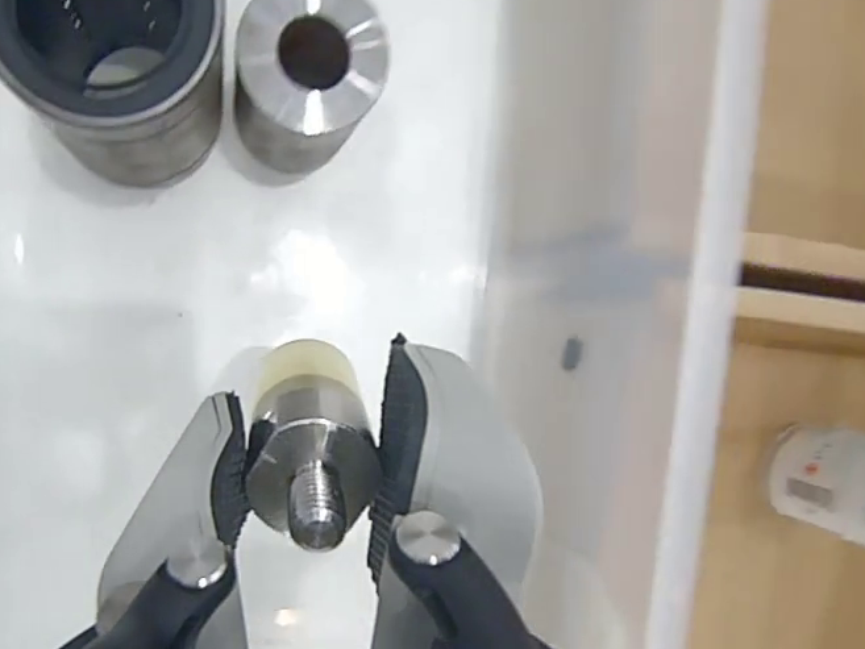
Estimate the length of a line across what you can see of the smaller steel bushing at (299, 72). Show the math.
Physical span ≈ 3.7 cm
Opposite edges: (236, 72), (387, 72)
Span in the image = 387 − 236 = 151 px
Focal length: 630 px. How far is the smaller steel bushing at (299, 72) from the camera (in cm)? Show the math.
Depth = focal length × physical span ÷ span in the image = 630 × 3.7 ÷ 151 = 15.4 cm
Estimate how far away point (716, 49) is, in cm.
12.4
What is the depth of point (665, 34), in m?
0.139
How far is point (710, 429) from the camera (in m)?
0.133
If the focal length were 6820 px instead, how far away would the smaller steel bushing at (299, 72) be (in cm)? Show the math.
Depth = focal length × physical span ÷ span in the image = 6820 × 3.7 ÷ 151 = 167.1 cm
